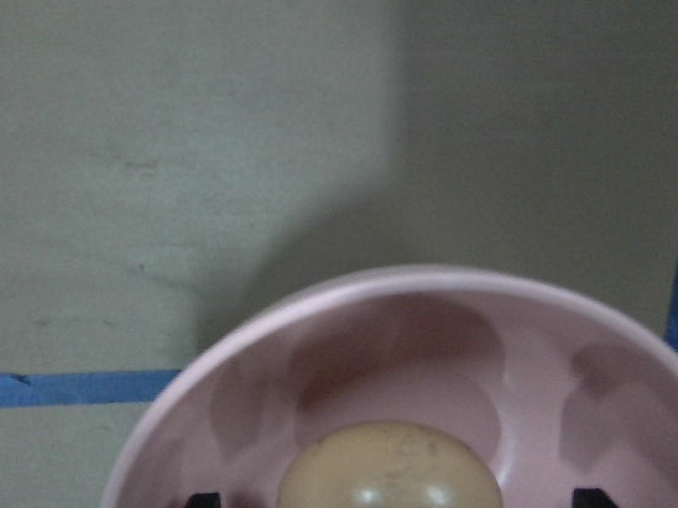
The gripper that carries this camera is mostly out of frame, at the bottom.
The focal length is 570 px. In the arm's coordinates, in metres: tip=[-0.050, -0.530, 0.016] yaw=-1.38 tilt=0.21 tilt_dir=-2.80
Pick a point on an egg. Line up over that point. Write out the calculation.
Egg: at (391, 507)
Spot straight below the gripper: (385, 466)
Gap right in the picture ≈ -0.004 m
Gap up in the picture ≈ 0.023 m (as if seen from straight overhead; perspective puts the point's pixel below the landing spot)
Picture right, in the arm's axes = (cos(yaw), sin(yaw)) = (cos(-1.38), sin(-1.38)) = (0.190, -0.982)
Picture up, in the arm's axes = (-sin(yaw), cos(yaw)) = (0.982, 0.190)
Move = gap right × picture right + gap up × picture up = -0.004 × (0.190, -0.982) + 0.023 × (0.982, 0.190) = (0.022, 0.008) m
New position = tip + move = (-0.050, -0.530) + (0.022, 0.008) = (-0.028, -0.522) m
Length of the move = √(0.022² + 0.008²) = 0.023 m
Lined up to begin with (within 0.02 m)? 0.023 ≥ 0.02, so no
